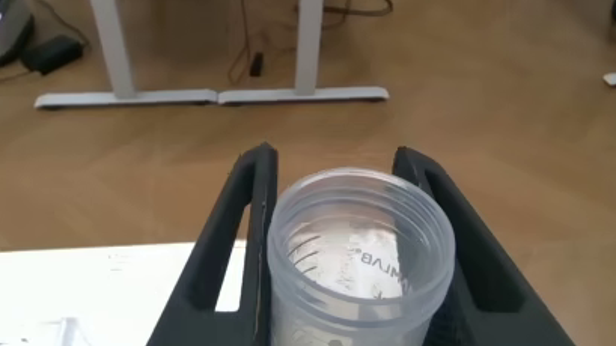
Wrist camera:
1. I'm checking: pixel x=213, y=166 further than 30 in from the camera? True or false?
true
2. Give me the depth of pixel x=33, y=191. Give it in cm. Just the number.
132.2
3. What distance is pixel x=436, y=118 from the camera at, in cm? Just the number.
168.0
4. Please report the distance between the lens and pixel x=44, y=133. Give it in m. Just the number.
1.505
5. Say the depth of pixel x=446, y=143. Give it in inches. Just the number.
62.2
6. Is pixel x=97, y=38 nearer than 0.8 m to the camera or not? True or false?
false
